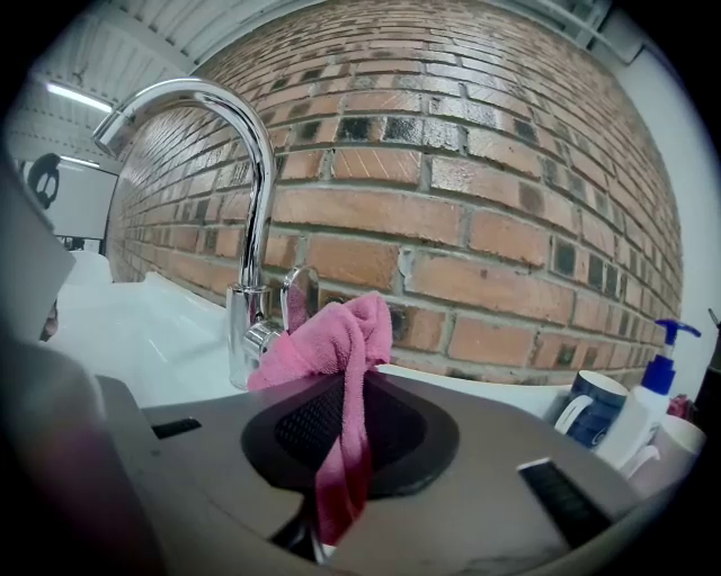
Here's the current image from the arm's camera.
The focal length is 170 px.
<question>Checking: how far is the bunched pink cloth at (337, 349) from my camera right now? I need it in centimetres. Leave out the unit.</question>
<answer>9.8</answer>
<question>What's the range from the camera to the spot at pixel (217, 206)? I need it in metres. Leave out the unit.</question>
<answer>0.243</answer>
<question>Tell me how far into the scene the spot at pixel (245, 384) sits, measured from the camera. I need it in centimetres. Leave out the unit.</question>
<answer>13.8</answer>
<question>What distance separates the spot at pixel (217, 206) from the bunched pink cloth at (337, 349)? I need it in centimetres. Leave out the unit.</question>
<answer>33.5</answer>
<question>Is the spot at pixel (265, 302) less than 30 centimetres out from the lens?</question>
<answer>Yes</answer>
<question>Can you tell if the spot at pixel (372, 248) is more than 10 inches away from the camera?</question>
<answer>No</answer>
